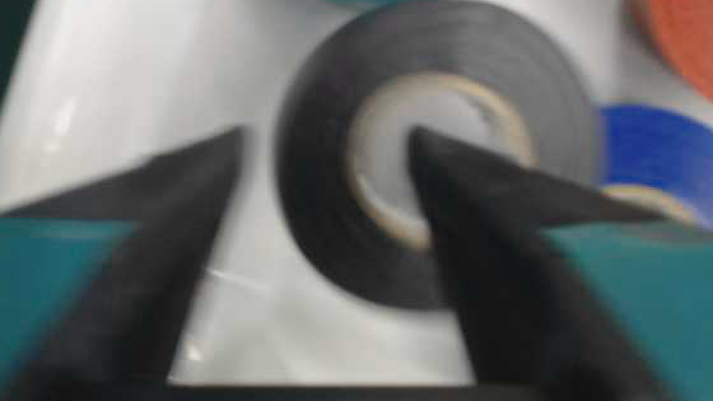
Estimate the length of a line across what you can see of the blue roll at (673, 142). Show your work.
True size ≈ 1.8 cm
Endpoints: (655, 190), (684, 116)
Size in pixels = √((684 − 655)² + (190 − 116)²) = 79 px
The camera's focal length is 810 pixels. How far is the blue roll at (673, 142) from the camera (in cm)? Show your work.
Distance from the camera = focal length × true size ÷ size in pixels = 810 × 1.8 ÷ 79 = 18.5 cm
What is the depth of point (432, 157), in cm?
14.3
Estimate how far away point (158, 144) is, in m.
0.22
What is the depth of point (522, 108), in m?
0.15
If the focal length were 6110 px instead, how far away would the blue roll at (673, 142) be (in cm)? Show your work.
Distance from the camera = focal length × true size ÷ size in pixels = 6110 × 1.8 ÷ 79 = 139.2 cm
